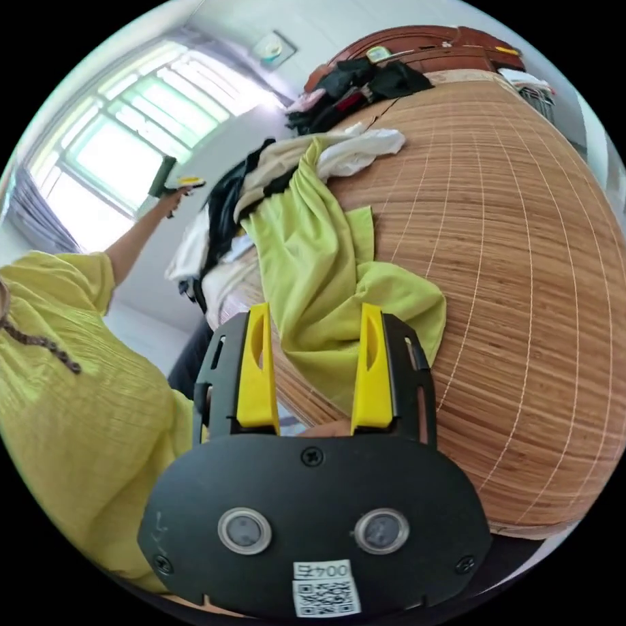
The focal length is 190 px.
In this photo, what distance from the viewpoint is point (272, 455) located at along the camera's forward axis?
4.5cm

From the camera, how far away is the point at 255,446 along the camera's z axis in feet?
0.153

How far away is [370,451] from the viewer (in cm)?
4.5

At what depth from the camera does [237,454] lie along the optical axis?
4.4 cm

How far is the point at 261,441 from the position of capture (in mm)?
48

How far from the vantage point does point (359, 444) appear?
0.047 meters

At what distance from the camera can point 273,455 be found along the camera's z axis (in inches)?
1.77

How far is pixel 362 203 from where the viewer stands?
0.840 ft
